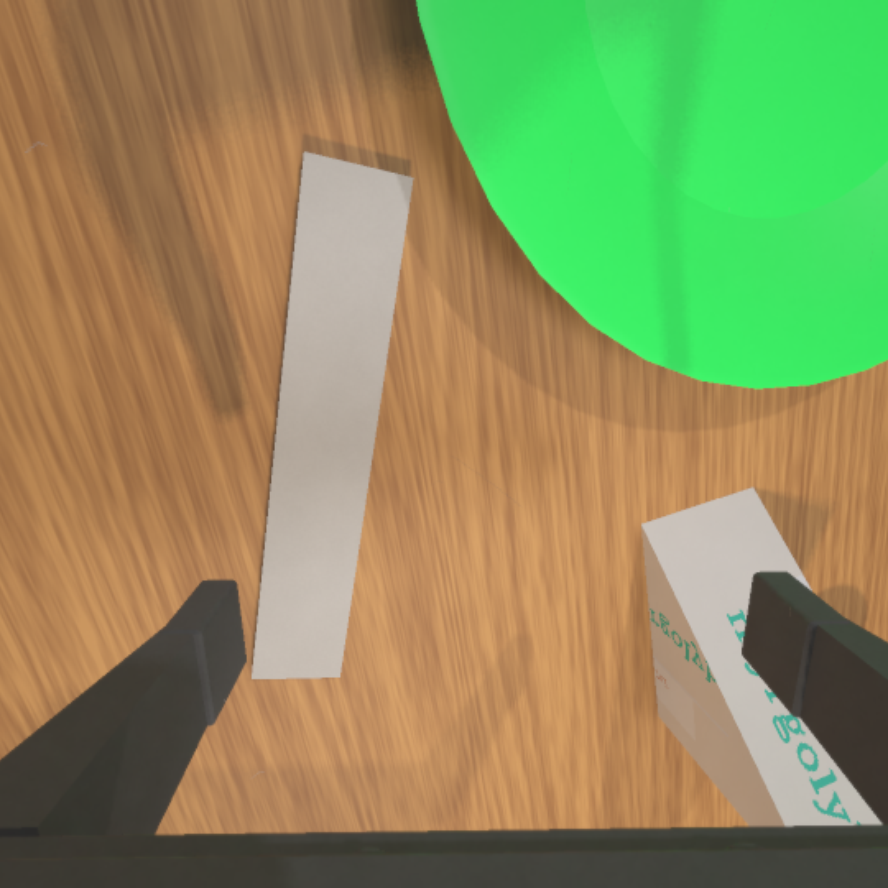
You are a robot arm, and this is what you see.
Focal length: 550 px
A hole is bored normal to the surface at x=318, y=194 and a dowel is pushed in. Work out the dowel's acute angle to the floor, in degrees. roughly 90 degrees
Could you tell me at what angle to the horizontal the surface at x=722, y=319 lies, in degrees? roughly 23 degrees
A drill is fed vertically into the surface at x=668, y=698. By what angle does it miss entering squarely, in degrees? roughly 90 degrees
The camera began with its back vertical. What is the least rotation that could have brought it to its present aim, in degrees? roughly 68 degrees
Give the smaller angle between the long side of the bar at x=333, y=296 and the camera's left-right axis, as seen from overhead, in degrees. roughly 80 degrees
